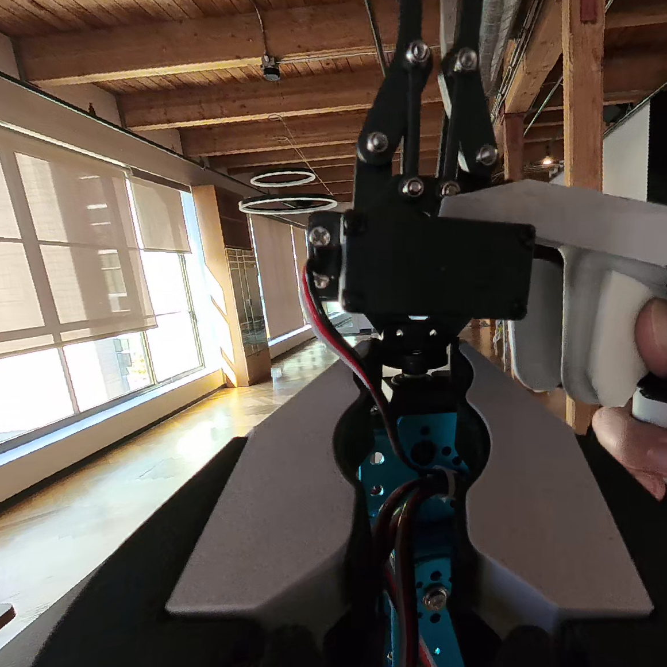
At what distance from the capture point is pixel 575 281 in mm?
124

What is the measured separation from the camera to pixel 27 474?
3.947 m

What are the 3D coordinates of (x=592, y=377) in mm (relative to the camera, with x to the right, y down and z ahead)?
(77, 14, 124)

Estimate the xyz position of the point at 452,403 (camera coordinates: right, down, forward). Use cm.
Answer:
(3.5, 2.1, 12.6)

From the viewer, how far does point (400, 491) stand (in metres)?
0.121

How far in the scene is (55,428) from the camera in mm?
4634

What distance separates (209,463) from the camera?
0.092 metres

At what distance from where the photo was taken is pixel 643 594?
54 millimetres

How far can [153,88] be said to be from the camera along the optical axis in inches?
217.51

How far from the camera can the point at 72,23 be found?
425.4 centimetres

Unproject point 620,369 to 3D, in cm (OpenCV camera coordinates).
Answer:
(8.7, 1.1, 12.4)

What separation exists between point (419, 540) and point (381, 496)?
0.017 metres

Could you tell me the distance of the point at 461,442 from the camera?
104mm
